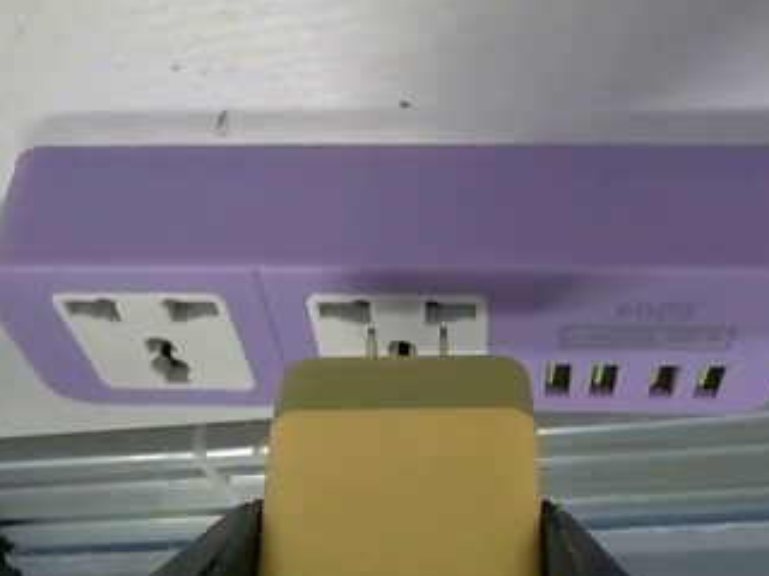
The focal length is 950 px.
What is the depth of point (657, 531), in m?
0.320
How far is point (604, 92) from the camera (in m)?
0.169
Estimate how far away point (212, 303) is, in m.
0.179
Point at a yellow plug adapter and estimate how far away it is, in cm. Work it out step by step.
Pixel: (400, 548)
Endpoints: (263, 514), (539, 514)
Size in the image = 539 - 263 = 276 px
Physical size ≈ 4.0 cm
Depth = focal length · physical size / size in the image = 950 · 4.0 / 276 = 13.8 cm
